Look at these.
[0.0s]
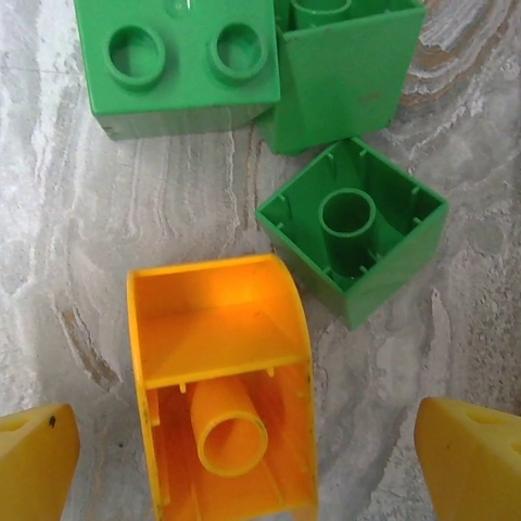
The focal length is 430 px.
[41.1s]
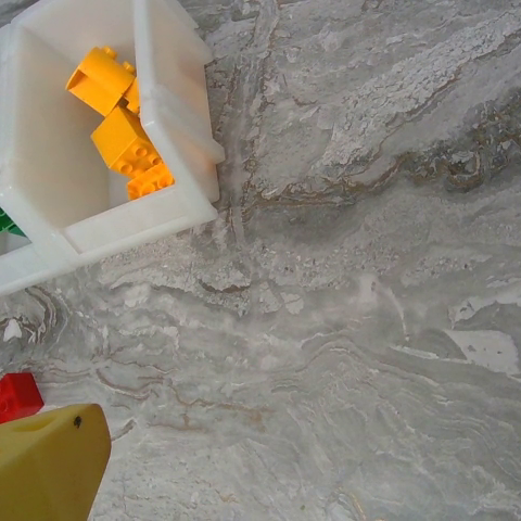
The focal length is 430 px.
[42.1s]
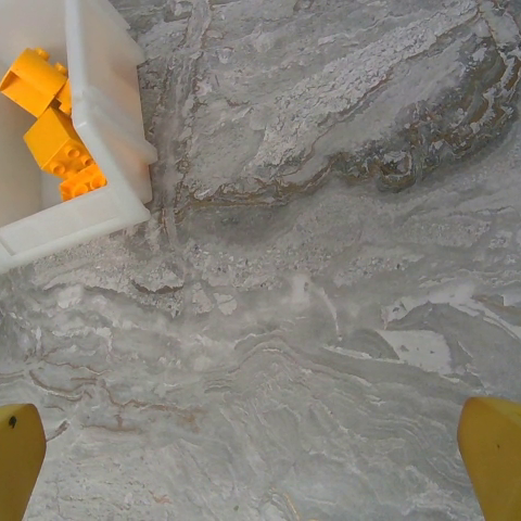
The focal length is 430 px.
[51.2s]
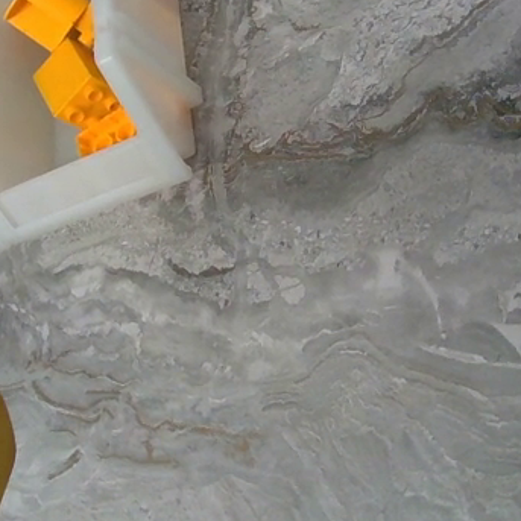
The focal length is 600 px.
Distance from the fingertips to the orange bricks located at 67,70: 0.286 m.
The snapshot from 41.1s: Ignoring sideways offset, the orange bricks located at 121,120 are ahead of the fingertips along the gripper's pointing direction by 0.246 m.
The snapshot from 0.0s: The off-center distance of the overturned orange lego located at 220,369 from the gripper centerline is 0.005 m to the left.
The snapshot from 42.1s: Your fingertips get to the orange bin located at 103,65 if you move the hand 0.092 m to the left, 0.070 m up and 0.228 m forward.
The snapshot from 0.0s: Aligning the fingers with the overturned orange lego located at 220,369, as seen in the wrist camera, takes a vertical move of 0.023 m up.
